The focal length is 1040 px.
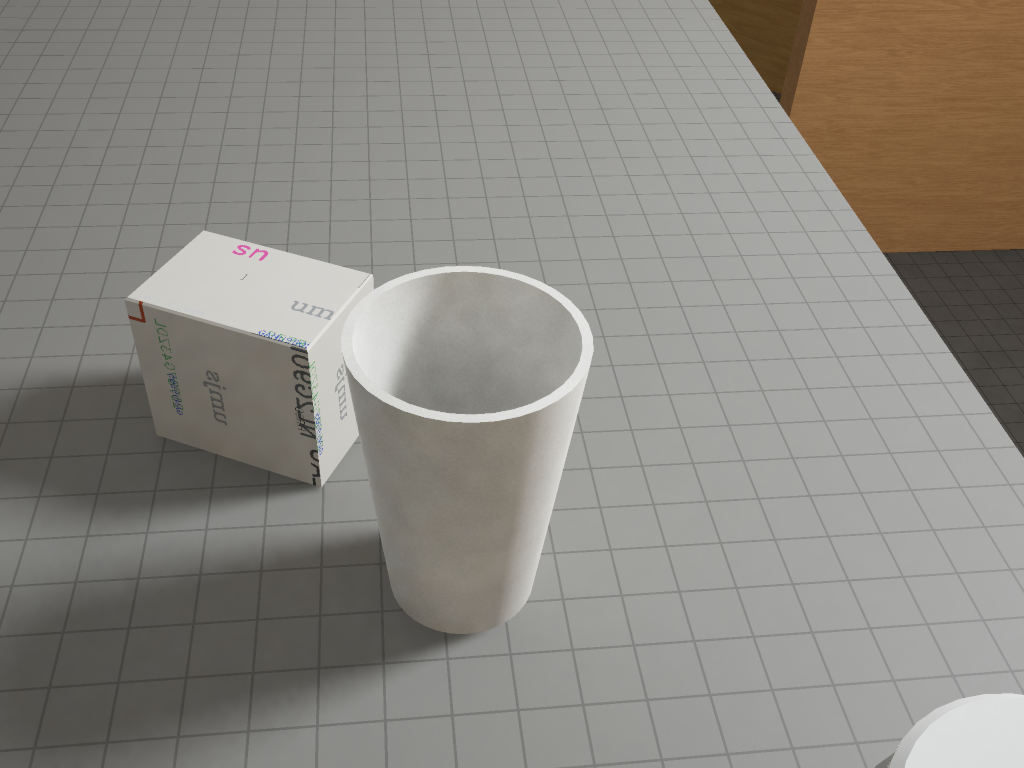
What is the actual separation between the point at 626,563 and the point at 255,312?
0.152 metres

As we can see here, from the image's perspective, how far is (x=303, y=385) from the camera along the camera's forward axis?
0.346 m

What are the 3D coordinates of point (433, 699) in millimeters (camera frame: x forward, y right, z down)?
(314, -24, 95)

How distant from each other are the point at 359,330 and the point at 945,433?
0.252m

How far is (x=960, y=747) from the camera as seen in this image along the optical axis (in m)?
0.175

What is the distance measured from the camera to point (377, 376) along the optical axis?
30.7cm

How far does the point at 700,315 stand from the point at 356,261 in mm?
161

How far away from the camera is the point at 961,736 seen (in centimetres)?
17.7

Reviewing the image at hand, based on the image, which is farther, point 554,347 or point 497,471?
point 554,347

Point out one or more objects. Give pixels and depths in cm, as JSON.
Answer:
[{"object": "cup", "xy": [464, 468], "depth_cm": 27.1}]

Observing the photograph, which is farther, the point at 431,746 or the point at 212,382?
the point at 212,382

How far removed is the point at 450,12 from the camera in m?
0.724

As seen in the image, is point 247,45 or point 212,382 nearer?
point 212,382

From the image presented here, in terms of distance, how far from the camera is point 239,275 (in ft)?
1.195

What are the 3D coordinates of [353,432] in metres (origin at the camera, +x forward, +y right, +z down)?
(0.392, -0.060, 0.018)

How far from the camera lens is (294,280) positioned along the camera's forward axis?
1.192 feet

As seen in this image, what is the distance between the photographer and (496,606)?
1.067 ft

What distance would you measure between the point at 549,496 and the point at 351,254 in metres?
0.228
